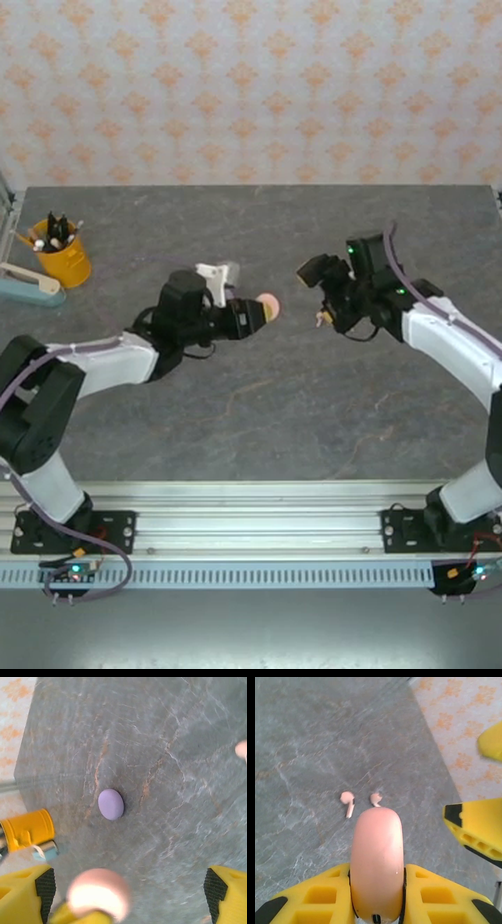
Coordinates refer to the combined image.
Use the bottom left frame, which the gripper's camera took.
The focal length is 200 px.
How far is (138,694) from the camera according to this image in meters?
0.244

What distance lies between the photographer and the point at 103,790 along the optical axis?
0.317m

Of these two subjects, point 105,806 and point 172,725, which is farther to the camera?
point 105,806

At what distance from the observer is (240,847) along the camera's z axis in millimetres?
195

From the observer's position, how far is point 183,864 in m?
0.253

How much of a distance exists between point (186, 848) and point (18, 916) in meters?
0.210

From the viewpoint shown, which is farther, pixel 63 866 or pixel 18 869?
pixel 18 869

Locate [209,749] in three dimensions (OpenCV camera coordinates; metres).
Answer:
(0.085, -0.050, 0.196)

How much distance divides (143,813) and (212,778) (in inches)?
4.42

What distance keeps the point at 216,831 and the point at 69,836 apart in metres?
0.367

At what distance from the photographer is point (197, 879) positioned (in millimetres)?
241

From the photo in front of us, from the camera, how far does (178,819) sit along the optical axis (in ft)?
0.794

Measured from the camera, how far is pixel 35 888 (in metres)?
0.077

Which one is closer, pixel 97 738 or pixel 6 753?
pixel 97 738

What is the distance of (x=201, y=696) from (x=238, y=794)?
100 millimetres

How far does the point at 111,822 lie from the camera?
1.137ft

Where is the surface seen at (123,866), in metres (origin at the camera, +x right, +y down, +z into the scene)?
(0.001, 0.114, 0.351)
